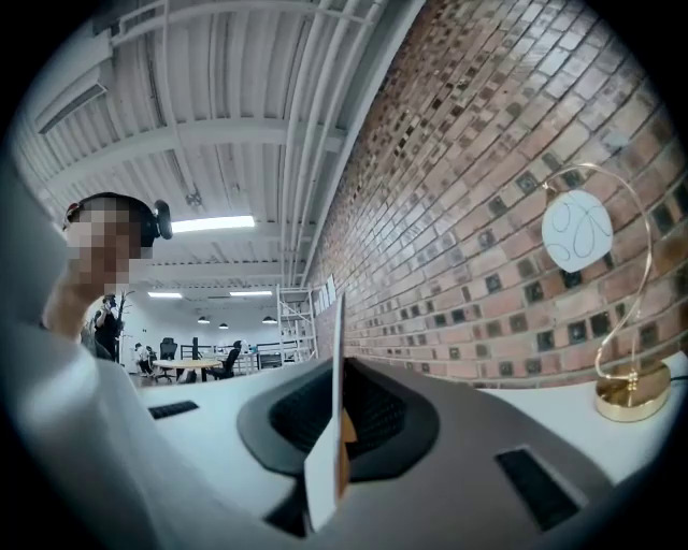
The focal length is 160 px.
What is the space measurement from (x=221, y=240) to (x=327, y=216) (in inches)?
79.73

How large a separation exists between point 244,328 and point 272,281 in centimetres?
158.4

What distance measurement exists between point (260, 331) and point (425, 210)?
489.5 cm

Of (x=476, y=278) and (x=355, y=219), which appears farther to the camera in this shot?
(x=355, y=219)

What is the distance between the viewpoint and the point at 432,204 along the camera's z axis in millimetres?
532

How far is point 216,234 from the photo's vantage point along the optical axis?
2383mm

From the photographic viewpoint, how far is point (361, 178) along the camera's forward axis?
1.039m

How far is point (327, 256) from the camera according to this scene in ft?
6.287

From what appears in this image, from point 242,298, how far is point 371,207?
457.3cm

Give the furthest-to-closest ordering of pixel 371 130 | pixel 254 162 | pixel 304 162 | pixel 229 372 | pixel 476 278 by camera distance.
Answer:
pixel 229 372 > pixel 254 162 > pixel 304 162 > pixel 371 130 > pixel 476 278

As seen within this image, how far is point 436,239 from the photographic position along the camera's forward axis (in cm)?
52.9

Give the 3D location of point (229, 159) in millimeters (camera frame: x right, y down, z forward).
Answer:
(-1347, -1357, 1443)

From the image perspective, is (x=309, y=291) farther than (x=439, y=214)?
Yes

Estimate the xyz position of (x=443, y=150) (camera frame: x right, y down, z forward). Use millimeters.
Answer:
(358, -444, 445)

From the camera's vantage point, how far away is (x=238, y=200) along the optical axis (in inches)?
79.67

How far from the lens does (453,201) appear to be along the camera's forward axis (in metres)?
0.450

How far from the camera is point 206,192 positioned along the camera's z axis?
5.654ft

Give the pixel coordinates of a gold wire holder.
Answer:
[629, 399]
